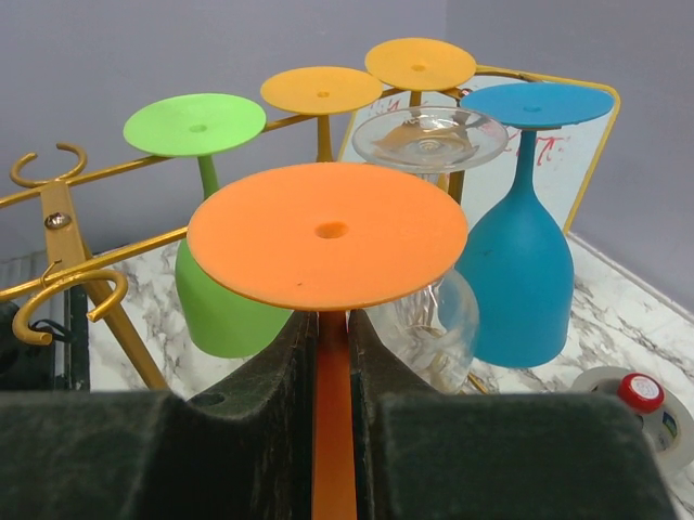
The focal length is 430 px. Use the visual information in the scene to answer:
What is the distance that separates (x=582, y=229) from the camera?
2.185ft

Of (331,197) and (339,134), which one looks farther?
(339,134)

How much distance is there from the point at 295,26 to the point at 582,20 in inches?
16.21

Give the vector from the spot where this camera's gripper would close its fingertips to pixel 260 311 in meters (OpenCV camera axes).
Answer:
(-0.057, 0.014, 0.148)

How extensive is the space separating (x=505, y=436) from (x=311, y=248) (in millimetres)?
82

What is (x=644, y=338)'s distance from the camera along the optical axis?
521mm

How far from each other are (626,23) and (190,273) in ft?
1.88

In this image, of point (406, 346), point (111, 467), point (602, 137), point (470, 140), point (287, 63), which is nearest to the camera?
point (111, 467)

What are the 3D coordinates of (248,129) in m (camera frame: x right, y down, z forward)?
(-0.054, -0.071, 0.225)

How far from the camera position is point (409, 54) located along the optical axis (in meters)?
0.30

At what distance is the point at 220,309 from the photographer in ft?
0.92

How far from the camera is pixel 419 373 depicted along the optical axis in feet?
0.83

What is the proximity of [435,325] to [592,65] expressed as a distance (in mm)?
514

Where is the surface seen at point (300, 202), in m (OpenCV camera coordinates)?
(-0.015, -0.018, 0.127)

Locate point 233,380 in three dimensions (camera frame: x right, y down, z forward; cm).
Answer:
(-2.3, 2.3, 8.3)

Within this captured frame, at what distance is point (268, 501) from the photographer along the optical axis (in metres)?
0.07

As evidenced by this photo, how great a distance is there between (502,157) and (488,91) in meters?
0.33

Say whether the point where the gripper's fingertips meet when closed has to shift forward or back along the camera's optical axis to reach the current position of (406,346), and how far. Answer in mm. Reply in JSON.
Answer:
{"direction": "forward", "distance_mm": 96}

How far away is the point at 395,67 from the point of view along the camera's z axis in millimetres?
285

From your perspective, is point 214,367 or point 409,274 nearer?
point 409,274

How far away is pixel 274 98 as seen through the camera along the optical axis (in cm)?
24.7

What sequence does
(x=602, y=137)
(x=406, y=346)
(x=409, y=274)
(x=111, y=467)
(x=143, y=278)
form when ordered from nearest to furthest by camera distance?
(x=111, y=467), (x=409, y=274), (x=406, y=346), (x=602, y=137), (x=143, y=278)

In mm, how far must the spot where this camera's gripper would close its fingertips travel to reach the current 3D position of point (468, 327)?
126

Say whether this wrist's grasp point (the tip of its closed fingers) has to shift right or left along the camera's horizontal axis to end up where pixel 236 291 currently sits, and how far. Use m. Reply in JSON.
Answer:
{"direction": "left", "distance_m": 0.019}

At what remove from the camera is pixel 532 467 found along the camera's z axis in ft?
0.10

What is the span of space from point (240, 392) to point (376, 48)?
288mm

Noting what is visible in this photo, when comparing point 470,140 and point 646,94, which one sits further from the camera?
point 646,94
